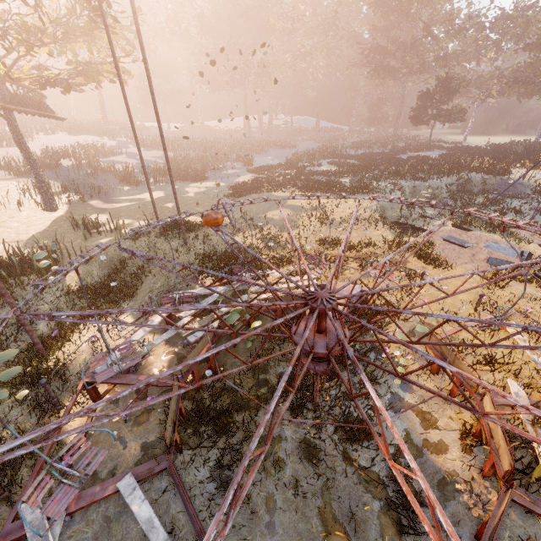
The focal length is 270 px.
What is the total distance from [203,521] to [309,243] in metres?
12.4

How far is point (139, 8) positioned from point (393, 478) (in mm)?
28389

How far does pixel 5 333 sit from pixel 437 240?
20117 mm

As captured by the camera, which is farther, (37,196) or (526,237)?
(37,196)

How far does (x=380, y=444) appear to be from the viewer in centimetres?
306

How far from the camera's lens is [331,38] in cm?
5216

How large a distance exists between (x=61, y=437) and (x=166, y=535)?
2.78 meters

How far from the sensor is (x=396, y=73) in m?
45.2

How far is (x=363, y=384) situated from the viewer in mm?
7160

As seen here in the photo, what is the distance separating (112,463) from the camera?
19.7ft

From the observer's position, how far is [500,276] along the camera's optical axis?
5.25 m

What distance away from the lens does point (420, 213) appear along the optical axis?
1870 centimetres

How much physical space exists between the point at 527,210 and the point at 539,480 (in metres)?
20.6

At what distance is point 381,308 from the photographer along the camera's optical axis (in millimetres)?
4574

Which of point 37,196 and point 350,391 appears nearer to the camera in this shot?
point 350,391

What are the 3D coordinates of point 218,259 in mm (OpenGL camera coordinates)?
(-2491, 547, -12961)

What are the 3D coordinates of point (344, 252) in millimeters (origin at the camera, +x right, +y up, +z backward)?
(1920, 472, -7023)

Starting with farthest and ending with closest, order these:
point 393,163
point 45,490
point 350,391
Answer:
point 393,163
point 45,490
point 350,391

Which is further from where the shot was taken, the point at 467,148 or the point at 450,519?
the point at 467,148

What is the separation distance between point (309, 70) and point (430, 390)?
3138 inches

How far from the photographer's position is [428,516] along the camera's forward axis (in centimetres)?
519

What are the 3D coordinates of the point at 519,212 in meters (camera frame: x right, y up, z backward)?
(16.64, 3.87, -18.08)

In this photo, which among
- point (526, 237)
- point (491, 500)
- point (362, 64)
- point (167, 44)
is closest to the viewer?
point (491, 500)
